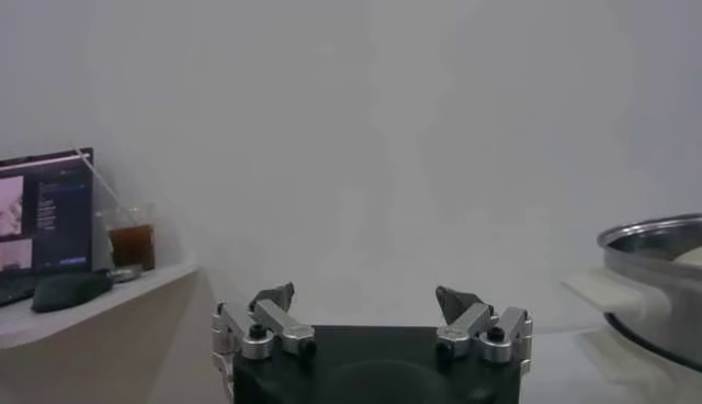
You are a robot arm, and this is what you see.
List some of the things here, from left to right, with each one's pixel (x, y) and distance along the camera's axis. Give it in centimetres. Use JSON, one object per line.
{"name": "laptop", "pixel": [46, 201], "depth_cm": 72.3}
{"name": "black computer mouse", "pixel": [67, 290], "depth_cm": 46.9}
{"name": "glass of brown drink", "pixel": [129, 231], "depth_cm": 65.7}
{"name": "silver metal pot", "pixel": [668, 292], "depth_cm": 25.9}

